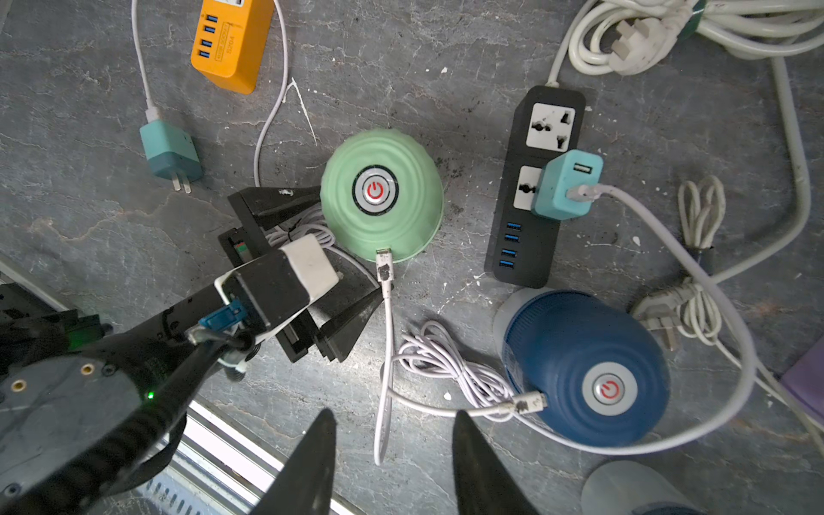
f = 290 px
Question: In a horizontally flipped copy of this photo, is the blue grinder at (580, 356) to the left or right of the loose teal adapter at (169, 154)?
Answer: Left

Question: With pixel x growing to the right, is the gripper's x-coordinate smaller or larger than the blue grinder at (580, 356)'s in the camera image?
Answer: Smaller

Question: Dragging both straight at the camera, does the blue grinder at (580, 356) reach it after the black power strip at (535, 259)?
Answer: No

Question: To set a sponge in the opposite half of the image from the loose teal adapter at (169, 154), should the robot put it in the left or right half?
Answer: Right

Question: If a flash went off at the camera, which object would its light reach last, the black power strip at (535, 259) or the blue grinder at (580, 356)?
Answer: The black power strip

